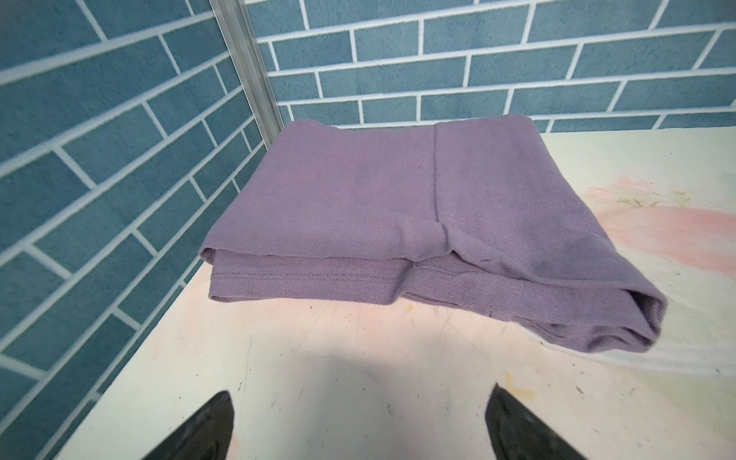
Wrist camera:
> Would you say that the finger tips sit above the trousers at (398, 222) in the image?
No.
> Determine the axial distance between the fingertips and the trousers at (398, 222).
Around 5.5 inches to go.
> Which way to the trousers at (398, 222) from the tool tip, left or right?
Going by the photo, right.
